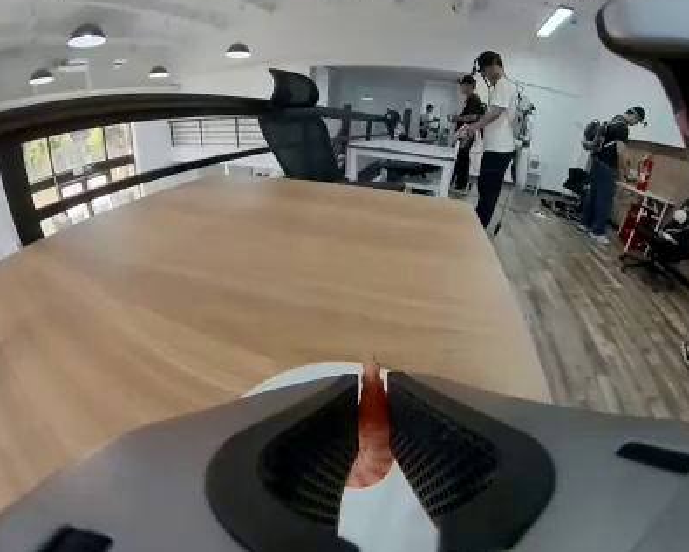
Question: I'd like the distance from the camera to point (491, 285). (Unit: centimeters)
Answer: 30.5 cm

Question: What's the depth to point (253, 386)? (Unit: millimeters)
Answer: 194 mm

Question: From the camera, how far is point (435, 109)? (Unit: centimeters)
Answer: 490.0 cm

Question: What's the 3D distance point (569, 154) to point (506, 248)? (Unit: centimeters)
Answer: 411.7 cm

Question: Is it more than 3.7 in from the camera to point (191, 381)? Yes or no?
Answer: Yes

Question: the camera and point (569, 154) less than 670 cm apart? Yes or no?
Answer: Yes

